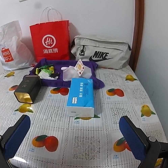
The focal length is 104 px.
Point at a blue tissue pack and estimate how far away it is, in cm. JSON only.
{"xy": [81, 97], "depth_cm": 34.2}
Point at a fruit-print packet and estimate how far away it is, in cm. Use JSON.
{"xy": [79, 68], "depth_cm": 48.3}
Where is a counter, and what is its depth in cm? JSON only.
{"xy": [90, 140], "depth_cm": 27.9}
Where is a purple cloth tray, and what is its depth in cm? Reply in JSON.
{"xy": [56, 80], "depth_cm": 46.1}
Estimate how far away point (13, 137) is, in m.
0.068
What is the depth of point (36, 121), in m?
0.332
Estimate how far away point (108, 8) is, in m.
0.535
